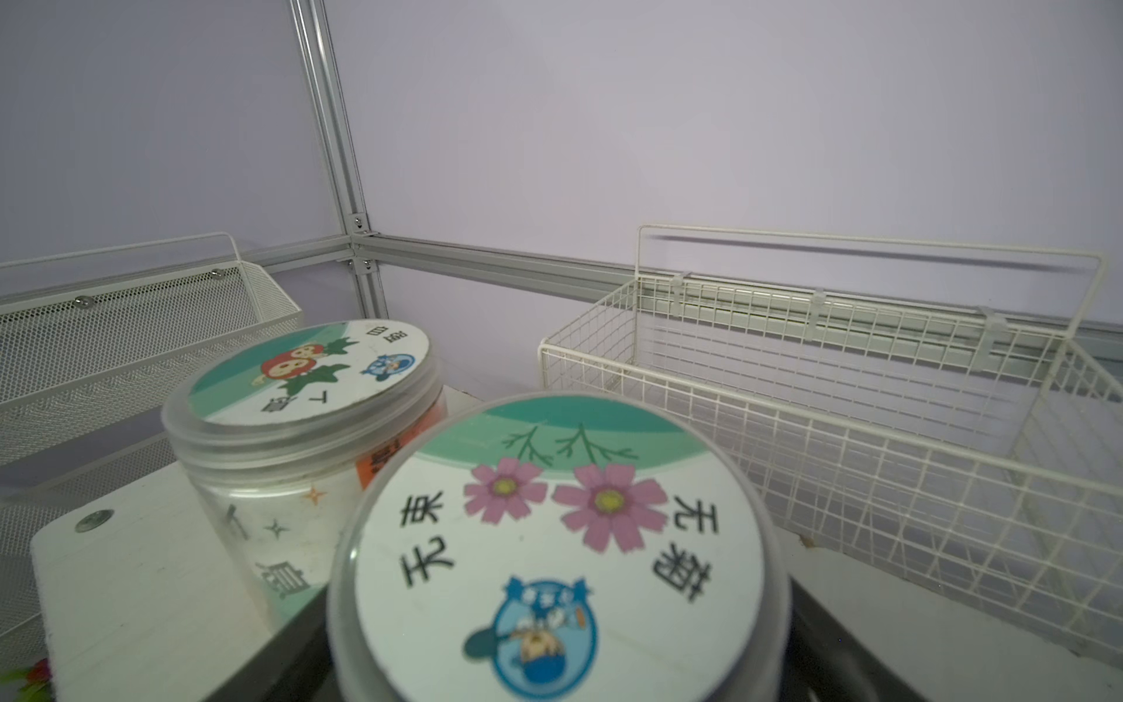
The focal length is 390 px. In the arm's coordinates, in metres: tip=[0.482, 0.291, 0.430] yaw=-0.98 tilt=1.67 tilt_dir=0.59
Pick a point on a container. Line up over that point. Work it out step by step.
Container: pixel (559, 551)
Going straight down, the gripper lands at: (557, 567)
Error right in the image ≈ 0.002 m
Error up in the image ≈ -0.021 m (measured in the arm's xy plane; from this camera angle, the point appears above the landing spot)
Image right, in the arm's axes = (cos(yaw), sin(yaw)) = (cos(-0.98), sin(-0.98)) = (0.557, -0.830)
Image up, in the arm's axes = (-sin(yaw), cos(yaw)) = (0.830, 0.557)
Move = error right * image right + error up * image up = 0.002 * (0.557, -0.830) + (-0.021) * (0.830, 0.557) = (-0.016, -0.013) m
Goal = tip + move = (0.482, 0.291) + (-0.016, -0.013) = (0.466, 0.278) m
Length of the move = sqrt((-0.016)^2 + (-0.013)^2) = 0.021 m
Lined up before the move (within 0.02 m)? 0.021 >= 0.02, so no
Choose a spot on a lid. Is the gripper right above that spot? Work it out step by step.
Lid: pixel (329, 386)
Going straight down, the gripper lands at: (557, 567)
Error right in the image ≈ -0.071 m
Error up in the image ≈ 0.041 m
Image right, in the arm's axes = (cos(yaw), sin(yaw)) = (cos(-0.98), sin(-0.98)) = (0.557, -0.830)
Image up, in the arm's axes = (-sin(yaw), cos(yaw)) = (0.830, 0.557)
Move = error right * image right + error up * image up = -0.071 * (0.557, -0.830) + 0.041 * (0.830, 0.557) = (-0.006, 0.082) m
Goal = tip + move = (0.482, 0.291) + (-0.006, 0.082) = (0.476, 0.373) m
Length of the move = sqrt((-0.006)^2 + 0.082^2) = 0.082 m
Lined up (within 0.02 m)? 0.082 >= 0.02, so no
